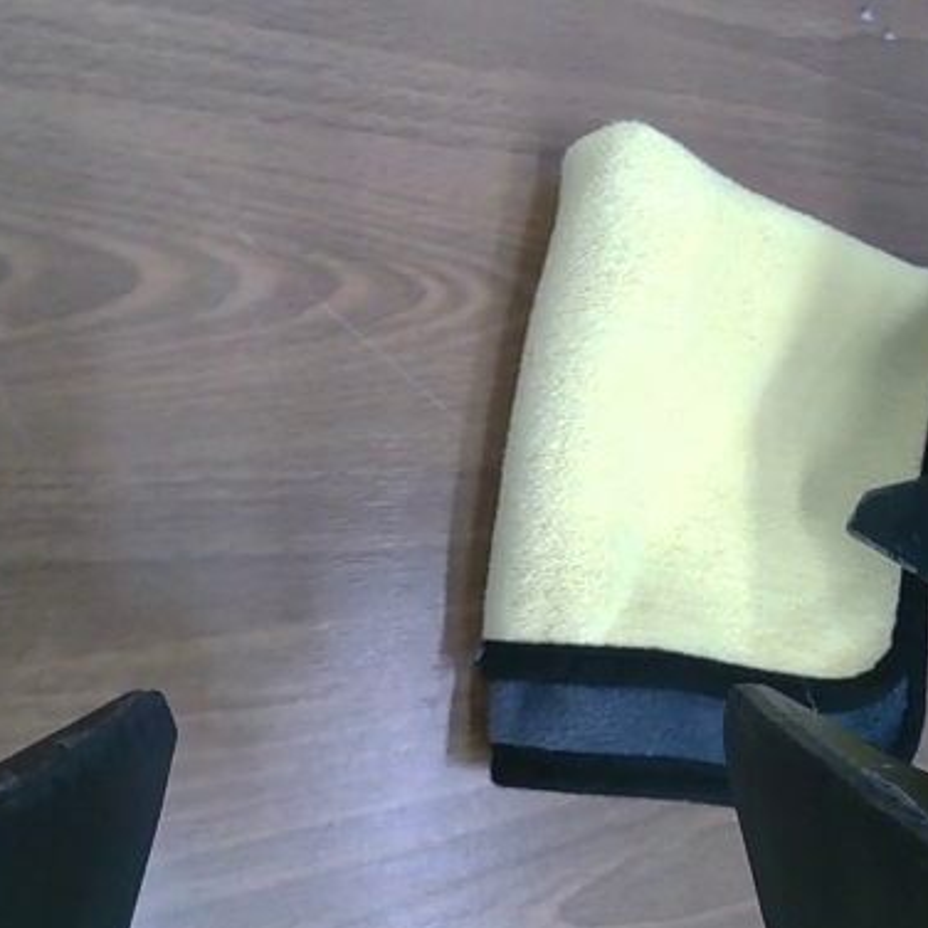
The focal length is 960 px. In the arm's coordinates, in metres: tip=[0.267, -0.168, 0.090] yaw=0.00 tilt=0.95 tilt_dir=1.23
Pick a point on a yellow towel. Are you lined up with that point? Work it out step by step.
Yellow towel: pixel (734, 366)
Spot straight below the gripper: (298, 658)
Error right in the image: about 0.115 m
Error up in the image: about 0.073 m
Image right, in the arm's axes = (cos(yaw), sin(yaw)) = (cos(0.00), sin(0.00)) = (1.000, 0.000)
Image up, in the arm's axes = (-sin(yaw), cos(yaw)) = (0.000, 1.000)
Move = error right * image right + error up * image up = 0.115 * (1.000, 0.000) + 0.073 * (0.000, 1.000) = (0.115, 0.073) m
Target = tip + move = (0.267, -0.168) + (0.115, 0.073) = (0.382, -0.095) m
Length of the move = sqrt(0.115^2 + 0.073^2) = 0.136 m
Lined up (within 0.02 m)? 0.136 >= 0.02, so no
